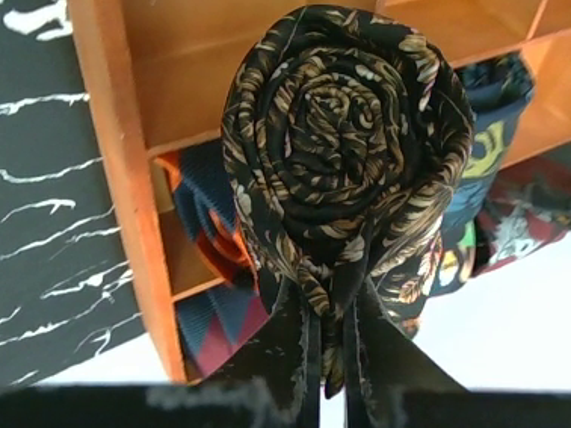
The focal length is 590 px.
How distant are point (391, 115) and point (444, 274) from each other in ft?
0.630

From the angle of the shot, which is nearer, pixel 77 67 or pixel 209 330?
pixel 77 67

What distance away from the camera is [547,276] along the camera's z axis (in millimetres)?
423

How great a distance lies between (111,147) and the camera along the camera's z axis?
214mm

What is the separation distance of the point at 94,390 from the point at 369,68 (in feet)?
0.359

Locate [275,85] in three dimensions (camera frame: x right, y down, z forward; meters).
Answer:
(-0.002, -0.029, 0.133)

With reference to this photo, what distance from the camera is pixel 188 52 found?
0.725 ft

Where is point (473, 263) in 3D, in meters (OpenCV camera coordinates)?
(0.106, 0.028, 0.326)

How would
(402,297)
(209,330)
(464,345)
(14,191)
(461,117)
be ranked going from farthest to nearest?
(464,345) → (209,330) → (14,191) → (402,297) → (461,117)

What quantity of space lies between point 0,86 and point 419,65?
146mm

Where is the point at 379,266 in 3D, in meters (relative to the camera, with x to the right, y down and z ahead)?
(0.020, 0.011, 0.126)

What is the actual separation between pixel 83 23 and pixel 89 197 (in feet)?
0.324

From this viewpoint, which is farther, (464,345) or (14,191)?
(464,345)

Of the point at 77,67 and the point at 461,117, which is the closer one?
the point at 461,117

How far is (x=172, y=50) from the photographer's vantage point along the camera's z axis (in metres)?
0.219

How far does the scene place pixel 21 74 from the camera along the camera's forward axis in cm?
20.4

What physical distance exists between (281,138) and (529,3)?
0.161 metres

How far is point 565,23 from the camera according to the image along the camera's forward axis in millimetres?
253

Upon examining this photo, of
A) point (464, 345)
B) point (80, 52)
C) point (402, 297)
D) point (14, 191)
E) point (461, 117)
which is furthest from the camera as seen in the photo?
point (464, 345)

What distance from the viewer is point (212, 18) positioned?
8.57 inches

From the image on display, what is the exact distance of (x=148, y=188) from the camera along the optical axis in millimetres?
201

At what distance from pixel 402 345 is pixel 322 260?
32mm

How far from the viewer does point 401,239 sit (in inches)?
4.86
